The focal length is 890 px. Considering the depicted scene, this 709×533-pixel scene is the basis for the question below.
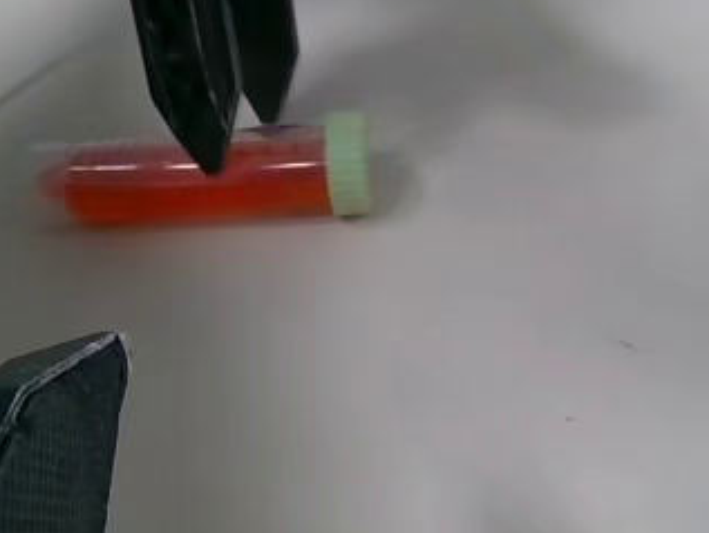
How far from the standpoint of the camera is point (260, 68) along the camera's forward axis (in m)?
0.306

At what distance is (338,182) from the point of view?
27.5 cm

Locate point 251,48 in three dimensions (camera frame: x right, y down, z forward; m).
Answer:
(-0.035, -0.074, 0.302)

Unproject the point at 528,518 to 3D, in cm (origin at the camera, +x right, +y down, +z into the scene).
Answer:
(4.1, 5.9, 20.6)

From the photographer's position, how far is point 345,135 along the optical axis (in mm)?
279

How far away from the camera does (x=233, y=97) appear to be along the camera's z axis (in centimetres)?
26.3

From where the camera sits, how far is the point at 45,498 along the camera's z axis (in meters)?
0.073

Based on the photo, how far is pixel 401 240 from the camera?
28.0 centimetres

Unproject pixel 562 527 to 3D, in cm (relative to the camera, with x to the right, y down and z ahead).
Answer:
(4.8, 6.0, 20.3)

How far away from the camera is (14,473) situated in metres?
0.068

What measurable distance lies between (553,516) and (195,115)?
0.146 m

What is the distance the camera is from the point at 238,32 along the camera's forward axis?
298mm

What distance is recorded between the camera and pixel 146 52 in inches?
9.90
